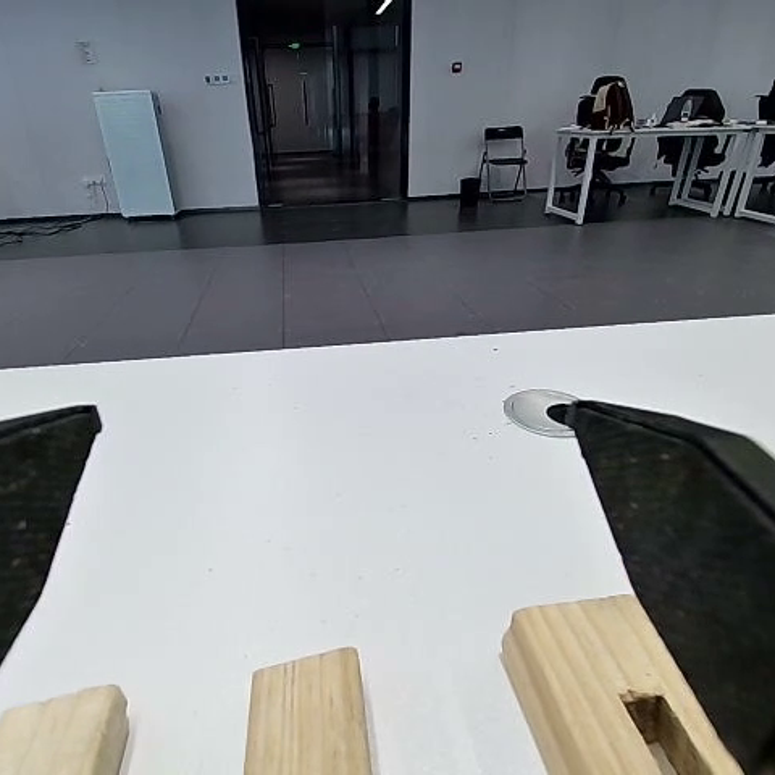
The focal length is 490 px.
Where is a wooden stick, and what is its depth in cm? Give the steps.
Pixel: (309, 730)
Edge pixels: (251, 712), (364, 712)
Apparent span = 364 - 251 = 113 px
Actual span ≈ 3.7 cm
Distance from the camera = focal length * actual span / apparent span = 490 * 3.7 / 113 = 16.0 cm
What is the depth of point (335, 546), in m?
0.245
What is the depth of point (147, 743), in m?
0.167
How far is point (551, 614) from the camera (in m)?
0.179
